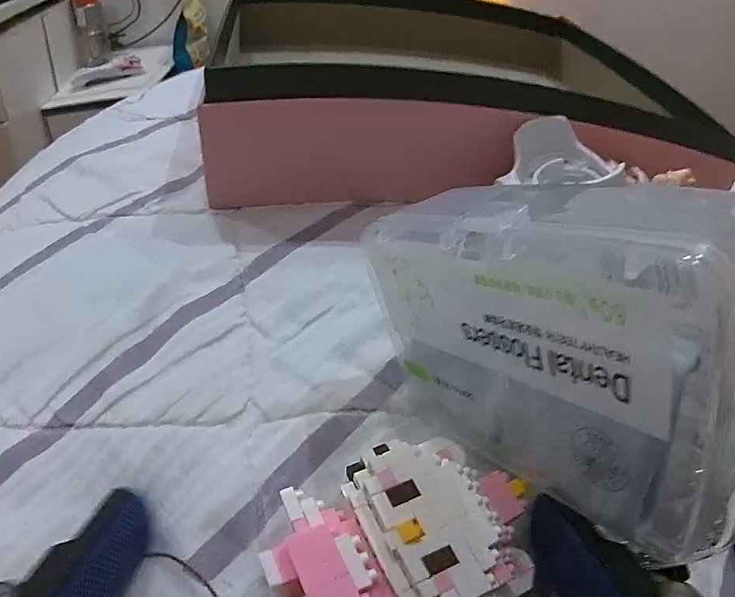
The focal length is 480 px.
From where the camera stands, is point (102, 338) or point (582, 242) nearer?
point (582, 242)

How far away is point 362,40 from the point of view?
35.7 cm

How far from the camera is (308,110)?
16.7cm

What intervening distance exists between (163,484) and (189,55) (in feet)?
4.125

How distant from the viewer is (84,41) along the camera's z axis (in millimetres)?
1043

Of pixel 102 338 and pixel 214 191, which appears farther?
pixel 214 191

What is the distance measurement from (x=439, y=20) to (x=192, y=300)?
0.333m

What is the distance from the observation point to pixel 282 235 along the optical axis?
0.582 feet

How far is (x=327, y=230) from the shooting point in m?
0.183

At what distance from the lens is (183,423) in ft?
0.383

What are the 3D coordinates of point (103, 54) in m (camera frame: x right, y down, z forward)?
(-0.725, -0.722, 1.103)

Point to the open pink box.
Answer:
(426, 153)

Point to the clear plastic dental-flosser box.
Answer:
(568,342)

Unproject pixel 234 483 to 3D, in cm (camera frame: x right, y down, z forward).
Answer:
(-3.2, 4.4, 10.7)

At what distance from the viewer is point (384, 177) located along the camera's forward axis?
19.4 centimetres

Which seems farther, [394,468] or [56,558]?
[394,468]

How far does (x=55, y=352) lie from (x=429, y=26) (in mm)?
367

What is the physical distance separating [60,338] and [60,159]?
0.132m

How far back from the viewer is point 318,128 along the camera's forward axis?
6.82 inches
